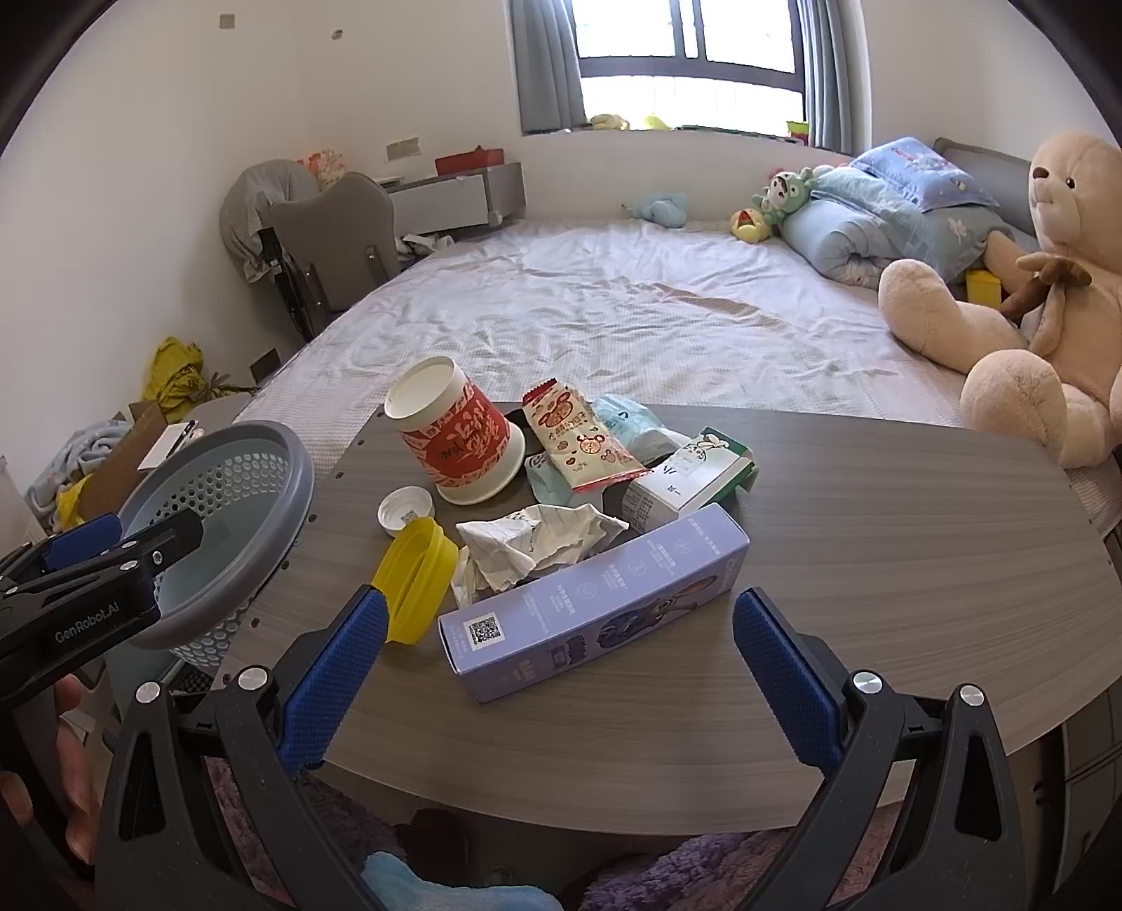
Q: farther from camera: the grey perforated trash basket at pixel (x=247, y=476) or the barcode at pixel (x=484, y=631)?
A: the grey perforated trash basket
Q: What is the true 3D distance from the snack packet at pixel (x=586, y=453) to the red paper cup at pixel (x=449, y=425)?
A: 81mm
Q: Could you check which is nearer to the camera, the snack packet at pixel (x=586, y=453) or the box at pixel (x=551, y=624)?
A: the box
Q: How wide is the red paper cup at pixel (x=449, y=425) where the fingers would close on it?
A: 59mm
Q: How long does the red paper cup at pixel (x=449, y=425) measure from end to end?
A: 101mm
